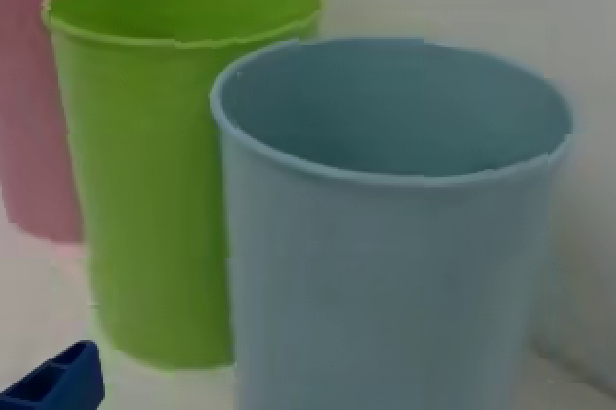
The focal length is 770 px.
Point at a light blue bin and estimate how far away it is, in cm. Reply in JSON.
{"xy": [387, 247], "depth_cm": 29.2}
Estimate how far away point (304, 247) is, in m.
0.30
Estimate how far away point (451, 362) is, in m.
0.33
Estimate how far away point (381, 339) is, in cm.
31.5
